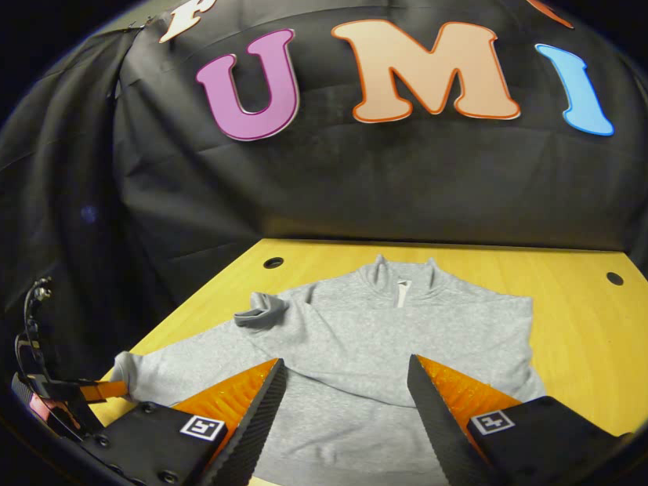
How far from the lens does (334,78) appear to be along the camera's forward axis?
434 millimetres

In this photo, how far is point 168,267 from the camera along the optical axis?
0.77 metres

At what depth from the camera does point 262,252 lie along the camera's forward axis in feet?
2.38

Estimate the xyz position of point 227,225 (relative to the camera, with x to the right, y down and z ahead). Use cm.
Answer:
(-27.7, -6.0, 68.5)

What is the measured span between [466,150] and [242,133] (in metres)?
0.52

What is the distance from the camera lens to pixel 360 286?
47.6 cm

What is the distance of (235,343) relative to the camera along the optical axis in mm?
370

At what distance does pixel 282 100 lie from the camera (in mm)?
481

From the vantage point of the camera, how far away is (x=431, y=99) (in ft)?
1.32

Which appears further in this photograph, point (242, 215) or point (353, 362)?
point (242, 215)

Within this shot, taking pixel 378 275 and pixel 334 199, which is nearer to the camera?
pixel 378 275

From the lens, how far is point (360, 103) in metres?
0.45

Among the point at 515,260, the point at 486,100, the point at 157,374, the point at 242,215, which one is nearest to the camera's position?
the point at 157,374

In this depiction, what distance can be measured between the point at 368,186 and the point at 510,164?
1.083 ft

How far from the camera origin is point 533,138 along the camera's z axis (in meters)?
0.35

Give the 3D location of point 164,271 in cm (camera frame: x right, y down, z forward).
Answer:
(-57.9, 10.6, 77.6)

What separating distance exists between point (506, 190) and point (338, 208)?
39.6 cm

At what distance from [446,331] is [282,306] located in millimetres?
281

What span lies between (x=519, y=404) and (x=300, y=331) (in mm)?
355

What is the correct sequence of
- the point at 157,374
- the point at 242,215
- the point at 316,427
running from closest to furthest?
the point at 316,427
the point at 157,374
the point at 242,215

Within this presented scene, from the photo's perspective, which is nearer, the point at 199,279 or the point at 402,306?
the point at 402,306

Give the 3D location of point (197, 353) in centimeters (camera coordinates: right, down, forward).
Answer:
(-21.9, 20.5, 35.0)

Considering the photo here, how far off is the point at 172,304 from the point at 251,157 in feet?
2.39
